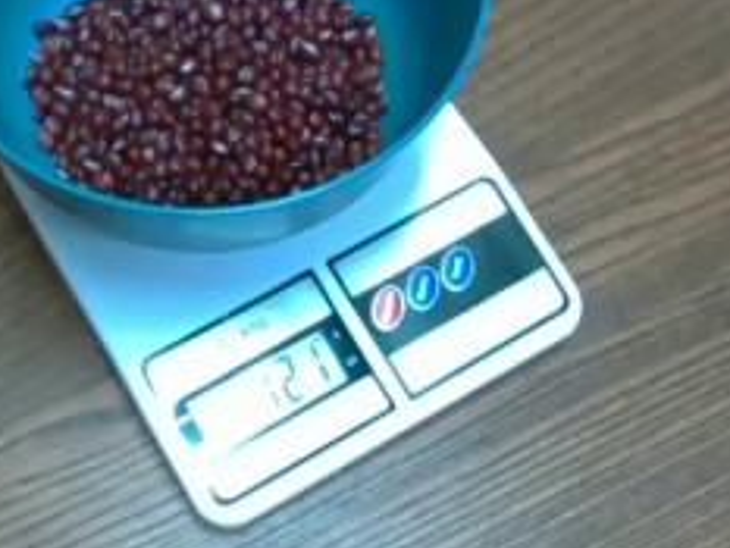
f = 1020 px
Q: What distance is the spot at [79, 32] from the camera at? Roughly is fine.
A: Roughly 35 cm from the viewpoint.
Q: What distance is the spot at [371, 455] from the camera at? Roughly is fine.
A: Roughly 35 cm from the viewpoint.
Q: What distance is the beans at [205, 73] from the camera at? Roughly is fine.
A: Roughly 34 cm from the viewpoint.
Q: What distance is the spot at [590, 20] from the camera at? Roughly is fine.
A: Roughly 44 cm from the viewpoint.
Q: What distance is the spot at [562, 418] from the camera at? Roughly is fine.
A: Roughly 37 cm from the viewpoint.
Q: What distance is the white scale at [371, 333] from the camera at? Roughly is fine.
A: Roughly 35 cm from the viewpoint.
